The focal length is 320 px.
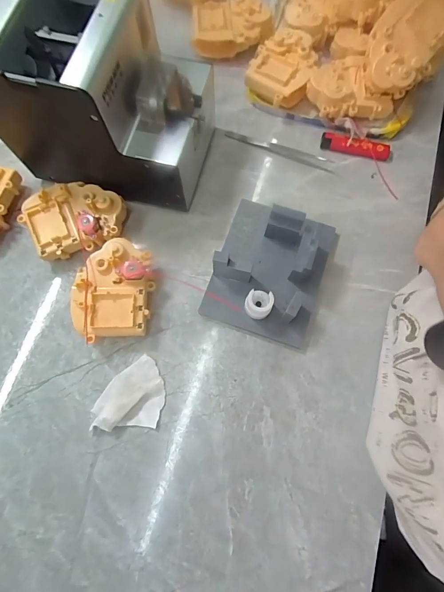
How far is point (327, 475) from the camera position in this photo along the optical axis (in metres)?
0.287

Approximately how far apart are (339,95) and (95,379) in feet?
1.312

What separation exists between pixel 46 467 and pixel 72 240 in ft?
0.714

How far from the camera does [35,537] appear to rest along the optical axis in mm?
277

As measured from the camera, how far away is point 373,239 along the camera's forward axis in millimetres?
351

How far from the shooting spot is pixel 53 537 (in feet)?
0.908

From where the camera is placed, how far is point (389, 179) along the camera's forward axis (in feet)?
1.217

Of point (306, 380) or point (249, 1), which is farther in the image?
point (249, 1)

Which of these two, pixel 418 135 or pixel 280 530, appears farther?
pixel 418 135

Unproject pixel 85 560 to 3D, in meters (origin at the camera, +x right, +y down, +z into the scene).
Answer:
(-0.116, 0.226, 0.270)

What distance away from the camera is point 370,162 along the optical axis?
0.376 metres

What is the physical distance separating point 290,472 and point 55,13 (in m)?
0.468

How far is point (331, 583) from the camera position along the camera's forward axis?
0.867ft

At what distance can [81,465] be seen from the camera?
0.958 feet

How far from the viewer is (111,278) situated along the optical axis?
12.29 inches

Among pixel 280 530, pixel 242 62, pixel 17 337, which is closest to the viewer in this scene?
pixel 280 530

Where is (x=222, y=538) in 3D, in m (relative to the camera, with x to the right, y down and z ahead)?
(0.000, 0.210, 0.276)

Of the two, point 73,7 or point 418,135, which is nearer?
point 73,7

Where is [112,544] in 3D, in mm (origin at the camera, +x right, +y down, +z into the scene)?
(-94, 214, 274)

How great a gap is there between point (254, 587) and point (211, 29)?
0.583 m

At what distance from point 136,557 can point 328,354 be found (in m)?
0.248

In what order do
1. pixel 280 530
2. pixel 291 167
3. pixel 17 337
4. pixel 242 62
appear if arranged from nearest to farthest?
pixel 280 530
pixel 17 337
pixel 291 167
pixel 242 62

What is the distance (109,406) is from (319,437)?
198mm
